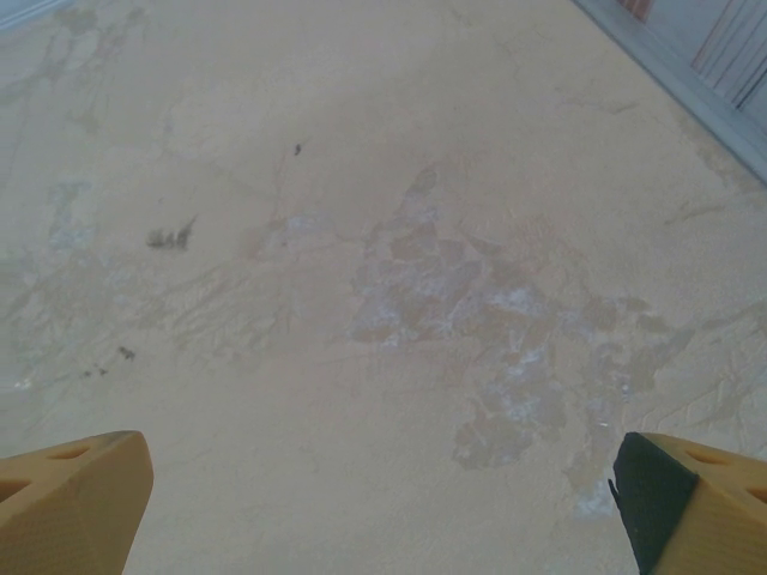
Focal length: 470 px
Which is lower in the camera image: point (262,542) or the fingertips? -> Point (262,542).
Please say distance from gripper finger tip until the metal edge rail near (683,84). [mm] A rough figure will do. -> 329 mm.
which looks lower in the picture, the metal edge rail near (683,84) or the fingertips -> The fingertips.
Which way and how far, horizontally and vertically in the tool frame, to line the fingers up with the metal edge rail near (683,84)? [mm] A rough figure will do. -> Right: 192 mm, then up: 52 mm.
